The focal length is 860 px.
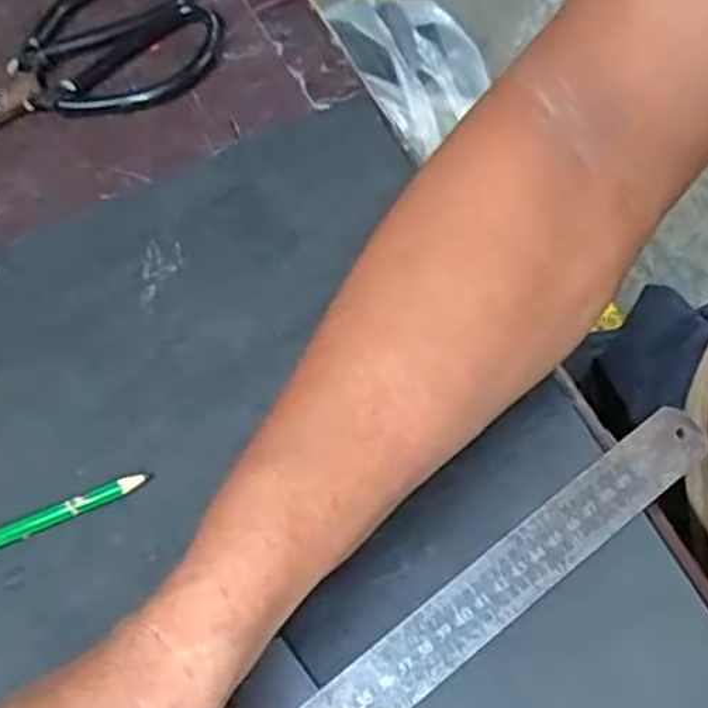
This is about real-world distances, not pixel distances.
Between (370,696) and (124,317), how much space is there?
0.722ft

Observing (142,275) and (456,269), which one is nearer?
(456,269)

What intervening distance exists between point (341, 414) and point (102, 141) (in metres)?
0.279

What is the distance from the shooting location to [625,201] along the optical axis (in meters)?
0.328

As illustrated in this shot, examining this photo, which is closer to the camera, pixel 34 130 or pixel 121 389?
pixel 121 389

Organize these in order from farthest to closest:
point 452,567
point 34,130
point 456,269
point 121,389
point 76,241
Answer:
point 34,130
point 76,241
point 121,389
point 452,567
point 456,269

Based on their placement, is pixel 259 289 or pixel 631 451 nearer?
pixel 631 451

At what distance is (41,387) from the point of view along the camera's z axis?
0.426m

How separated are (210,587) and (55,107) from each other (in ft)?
1.117

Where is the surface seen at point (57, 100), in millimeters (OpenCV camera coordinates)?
(-165, -142, 516)

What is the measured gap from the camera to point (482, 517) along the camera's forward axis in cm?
35.8

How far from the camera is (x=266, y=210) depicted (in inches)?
17.87

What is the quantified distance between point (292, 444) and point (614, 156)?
0.158 metres

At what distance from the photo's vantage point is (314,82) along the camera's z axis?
1.653ft

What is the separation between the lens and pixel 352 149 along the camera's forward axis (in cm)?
46.4

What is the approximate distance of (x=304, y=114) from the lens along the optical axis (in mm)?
492

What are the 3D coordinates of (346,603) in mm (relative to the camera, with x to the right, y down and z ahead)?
(-2, 102, 349)

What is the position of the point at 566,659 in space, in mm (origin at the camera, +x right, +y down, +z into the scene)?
(84, 121, 328)

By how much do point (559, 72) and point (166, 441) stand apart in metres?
0.234

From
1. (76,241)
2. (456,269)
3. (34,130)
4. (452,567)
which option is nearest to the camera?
(456,269)

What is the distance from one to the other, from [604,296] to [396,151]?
0.165m

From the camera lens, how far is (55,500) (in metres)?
0.392

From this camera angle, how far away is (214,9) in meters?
0.538
